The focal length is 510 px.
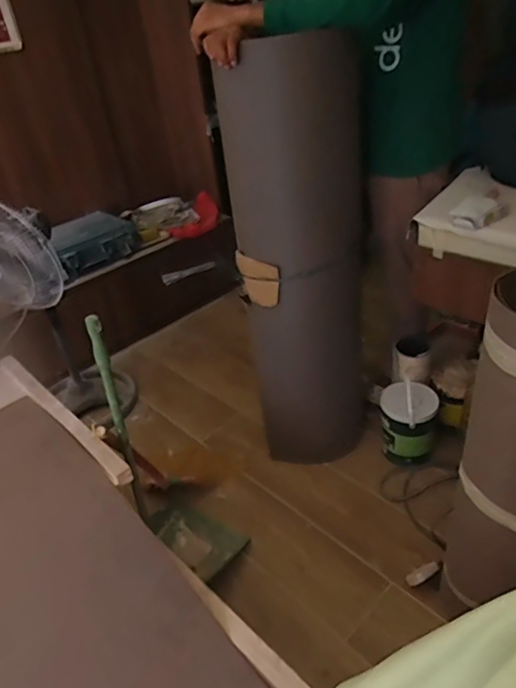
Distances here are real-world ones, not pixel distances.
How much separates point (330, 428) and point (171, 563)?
0.836 metres

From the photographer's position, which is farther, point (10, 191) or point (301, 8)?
point (10, 191)

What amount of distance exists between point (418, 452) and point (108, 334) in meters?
1.368

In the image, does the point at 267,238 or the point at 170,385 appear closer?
the point at 267,238

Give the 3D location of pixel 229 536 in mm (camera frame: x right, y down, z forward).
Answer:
(-83, 554, 1484)

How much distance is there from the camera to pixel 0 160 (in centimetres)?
220.1

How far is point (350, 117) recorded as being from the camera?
127.4cm

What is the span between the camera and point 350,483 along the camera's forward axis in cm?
159.6

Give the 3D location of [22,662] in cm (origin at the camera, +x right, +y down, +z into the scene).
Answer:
(-37.1, 50.0, 81.1)

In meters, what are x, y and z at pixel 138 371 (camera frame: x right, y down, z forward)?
(-0.509, 0.117, 2.186)

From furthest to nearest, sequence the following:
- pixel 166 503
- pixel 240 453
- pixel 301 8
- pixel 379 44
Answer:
pixel 240 453 → pixel 166 503 → pixel 379 44 → pixel 301 8

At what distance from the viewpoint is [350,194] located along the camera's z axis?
139.1 centimetres

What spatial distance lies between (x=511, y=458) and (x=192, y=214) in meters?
1.893

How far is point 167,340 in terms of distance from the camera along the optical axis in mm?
2462

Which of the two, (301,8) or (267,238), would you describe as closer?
(301,8)

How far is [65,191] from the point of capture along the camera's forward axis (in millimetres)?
2460

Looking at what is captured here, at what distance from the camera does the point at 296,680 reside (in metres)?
0.803

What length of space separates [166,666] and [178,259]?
196.9 centimetres

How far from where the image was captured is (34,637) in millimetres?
834

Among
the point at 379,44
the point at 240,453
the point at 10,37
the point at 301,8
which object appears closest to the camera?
the point at 301,8

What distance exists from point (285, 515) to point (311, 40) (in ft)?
4.022

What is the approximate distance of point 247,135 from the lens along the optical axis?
3.921 feet

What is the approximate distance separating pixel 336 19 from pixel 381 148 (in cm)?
35.5
